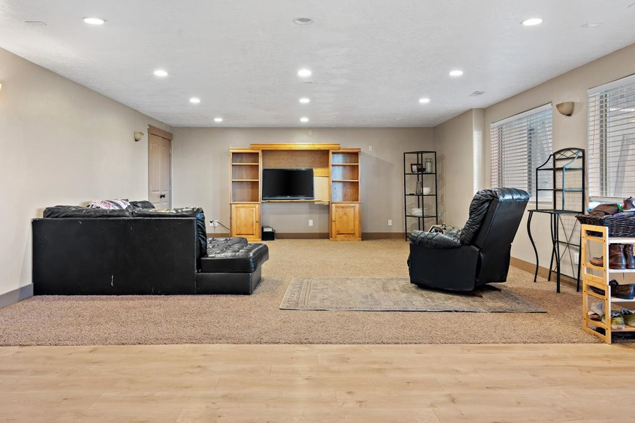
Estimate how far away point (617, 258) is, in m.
3.188
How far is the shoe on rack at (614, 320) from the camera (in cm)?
316.2
